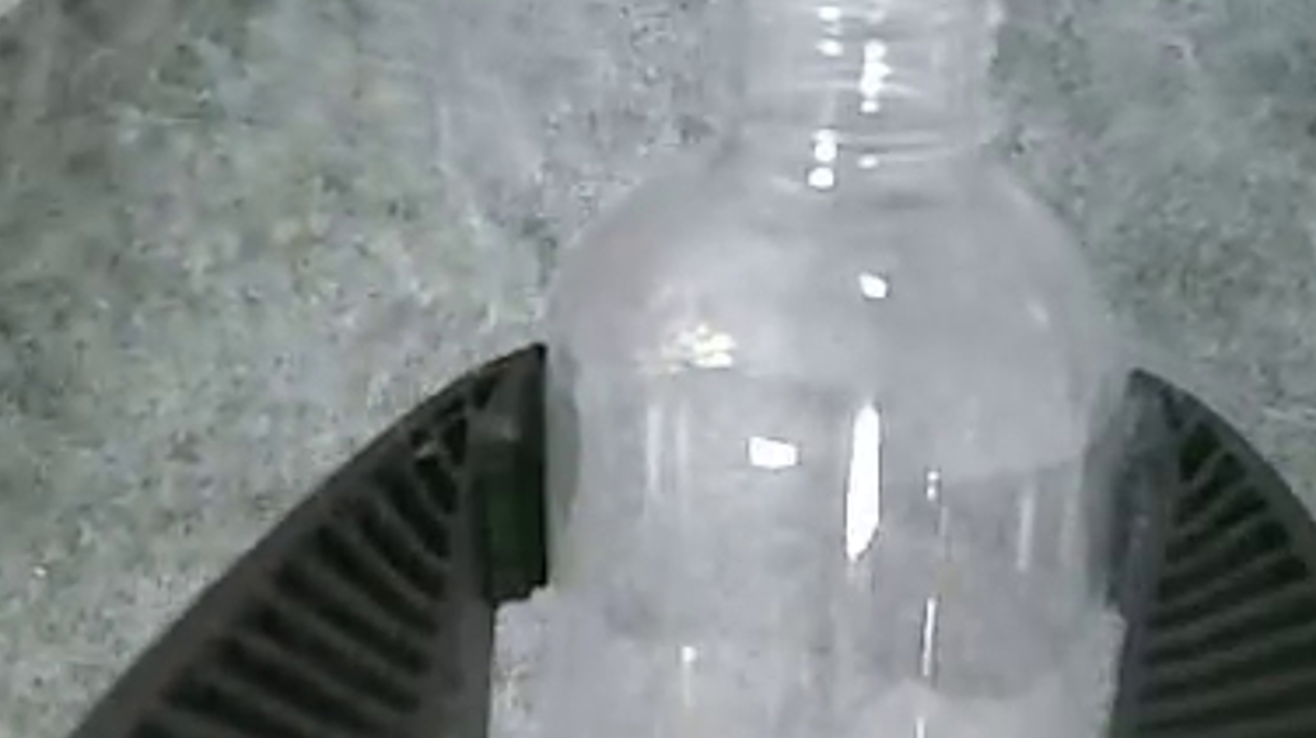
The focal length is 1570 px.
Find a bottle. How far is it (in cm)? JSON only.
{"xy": [771, 365], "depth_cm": 13.4}
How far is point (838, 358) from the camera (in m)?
0.134
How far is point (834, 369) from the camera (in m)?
0.133
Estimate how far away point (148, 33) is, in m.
0.179
